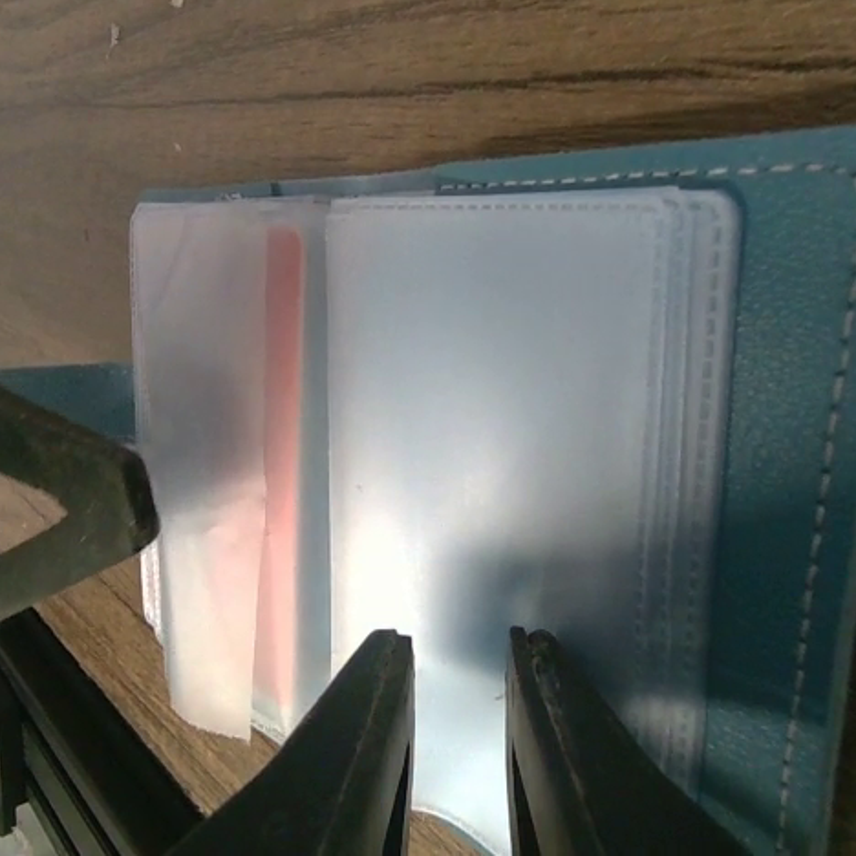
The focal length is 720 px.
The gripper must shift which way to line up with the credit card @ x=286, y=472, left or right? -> left
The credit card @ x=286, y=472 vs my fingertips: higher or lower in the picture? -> higher
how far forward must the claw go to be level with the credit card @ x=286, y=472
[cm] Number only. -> 3.7
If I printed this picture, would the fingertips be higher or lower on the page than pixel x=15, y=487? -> lower
